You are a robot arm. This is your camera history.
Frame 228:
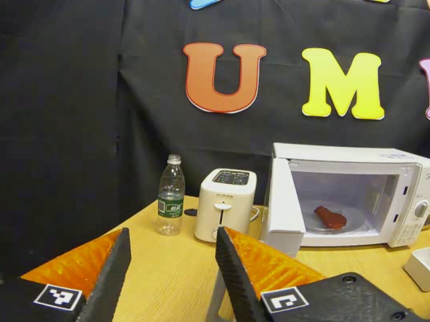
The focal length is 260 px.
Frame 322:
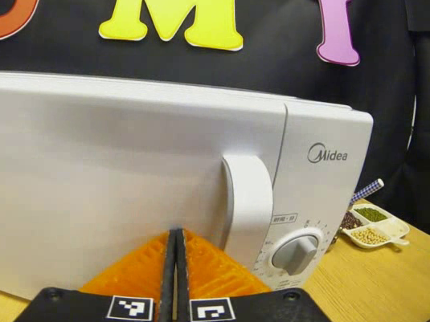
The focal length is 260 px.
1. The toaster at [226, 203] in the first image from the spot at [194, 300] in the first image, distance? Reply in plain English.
237 mm or so.
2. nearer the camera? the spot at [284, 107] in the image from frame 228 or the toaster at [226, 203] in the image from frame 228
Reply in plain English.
Looks like the toaster at [226, 203] in the image from frame 228.
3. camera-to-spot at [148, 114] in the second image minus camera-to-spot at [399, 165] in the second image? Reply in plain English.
I'd say -615 mm.
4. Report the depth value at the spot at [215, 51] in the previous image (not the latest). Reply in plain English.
Its depth is about 861 mm.
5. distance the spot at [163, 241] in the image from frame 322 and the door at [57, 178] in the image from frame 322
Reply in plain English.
It's about 71 mm.
